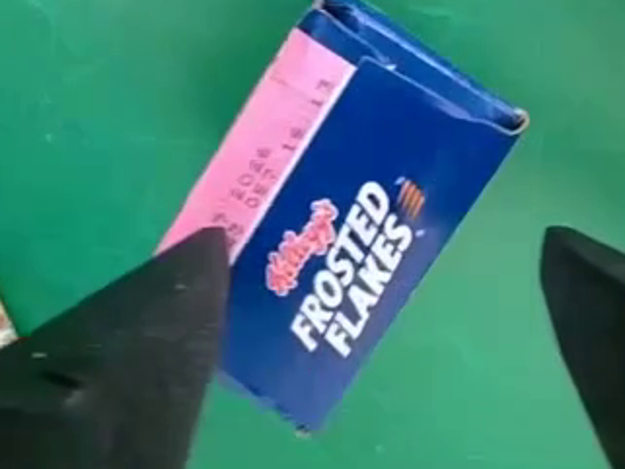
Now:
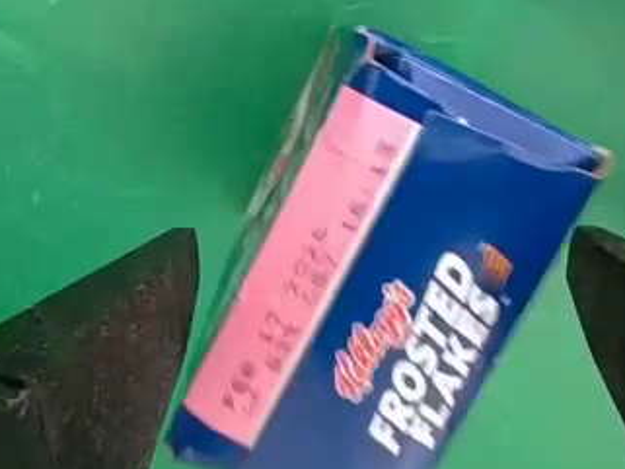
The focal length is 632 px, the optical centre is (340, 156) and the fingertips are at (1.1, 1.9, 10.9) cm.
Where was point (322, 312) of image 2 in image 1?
[261, 216]
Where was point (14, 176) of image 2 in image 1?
[28, 112]
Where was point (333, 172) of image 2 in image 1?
[279, 100]
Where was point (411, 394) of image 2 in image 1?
[330, 300]
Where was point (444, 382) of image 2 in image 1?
[359, 296]
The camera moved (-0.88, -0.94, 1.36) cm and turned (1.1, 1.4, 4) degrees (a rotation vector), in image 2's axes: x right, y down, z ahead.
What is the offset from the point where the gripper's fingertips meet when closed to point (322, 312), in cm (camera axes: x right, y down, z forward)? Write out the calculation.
Match in image 1: (261, 216)
Lens distortion: small
Corrected for the turn = (261, 216) rotated by (-1.1, -1.4, -4) degrees = (250, 234)
Disparity in y = 234 - 312 = -78 px
Pixels from centre = 234 - 156 = 78 px
Depth = (focal length * move down - pixels from centre * move ahead) / disparity = (632 * (-0.94) - 78 * 1.36) / (-78) = (-594.08 - 106.08) / (-78) = -700.16 / (-78) = 9.0 cm
Right of the camera = (x - centre x) * depth / focal length = (322 - 340) * 9.0 / 632 = -0.3 cm
Down from the camera = (y - centre y) * depth / focal length = (312 - 156) * 9.0 / 632 = 2.2 cm
Offset = (right, down, depth) - fingertips = (-0.3, 2.2, 9.0) - (1.1, 1.9, 10.9) = (-1.4, 0.3, -1.9) cm
Between the fingers? yes
